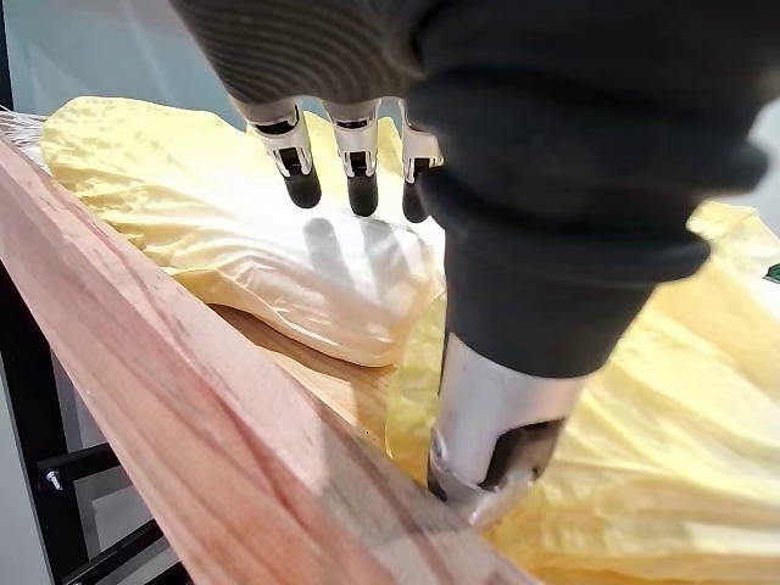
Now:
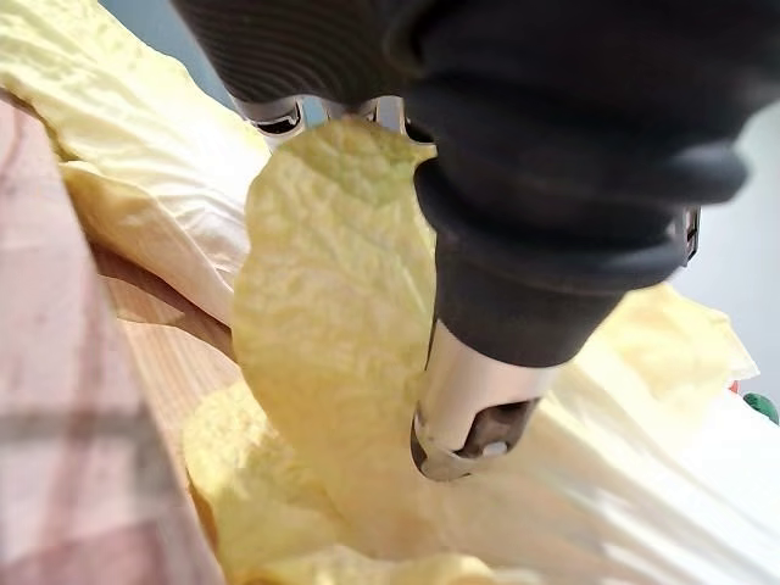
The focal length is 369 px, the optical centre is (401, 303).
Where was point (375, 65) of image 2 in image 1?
on the gripper
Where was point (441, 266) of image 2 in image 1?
on the gripper
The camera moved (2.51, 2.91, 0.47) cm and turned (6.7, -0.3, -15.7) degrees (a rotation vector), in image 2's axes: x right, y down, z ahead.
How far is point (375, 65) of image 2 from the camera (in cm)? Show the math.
Same point in image 1: it moves with the camera, so can't triangulate
Depth ≈ 7.7 cm
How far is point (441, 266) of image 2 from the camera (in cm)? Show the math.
Same point in image 1: it moves with the camera, so can't triangulate
Depth ≈ 7.0 cm
